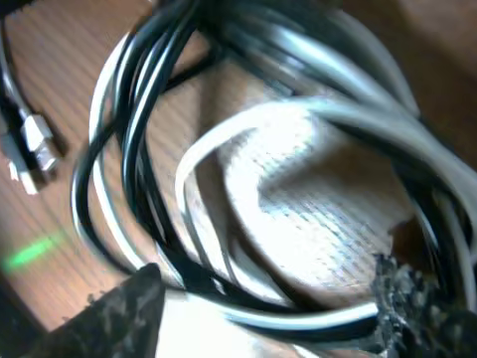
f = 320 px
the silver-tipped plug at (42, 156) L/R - Left
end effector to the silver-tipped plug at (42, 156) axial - 8.6cm
